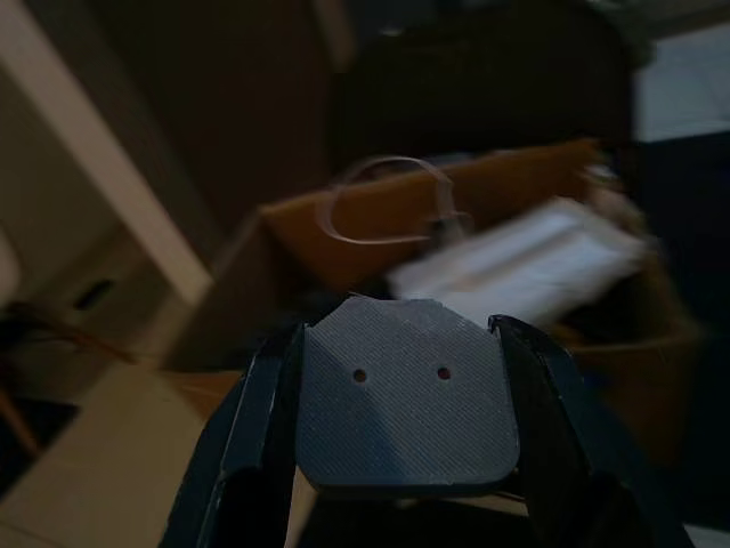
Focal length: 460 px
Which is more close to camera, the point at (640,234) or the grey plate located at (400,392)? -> the grey plate located at (400,392)
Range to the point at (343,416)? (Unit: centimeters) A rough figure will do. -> about 9cm
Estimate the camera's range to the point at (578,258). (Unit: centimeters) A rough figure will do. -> about 37cm
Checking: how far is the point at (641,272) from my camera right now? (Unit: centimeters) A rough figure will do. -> about 35cm
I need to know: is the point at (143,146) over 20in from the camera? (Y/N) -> Y
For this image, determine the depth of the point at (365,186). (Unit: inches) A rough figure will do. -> about 24in
